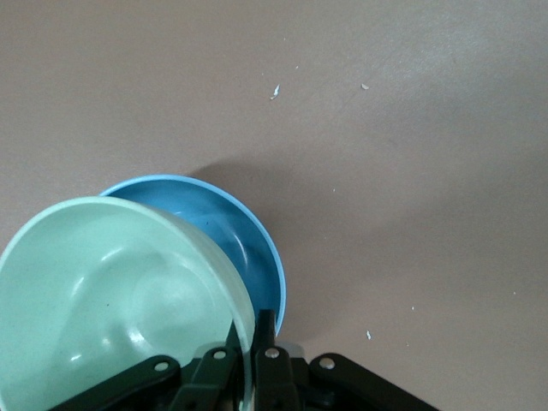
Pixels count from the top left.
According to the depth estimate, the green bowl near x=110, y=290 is 0.190m from the camera.
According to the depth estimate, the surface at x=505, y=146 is 0.214m from the camera.
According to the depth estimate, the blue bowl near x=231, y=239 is 0.224m from the camera.
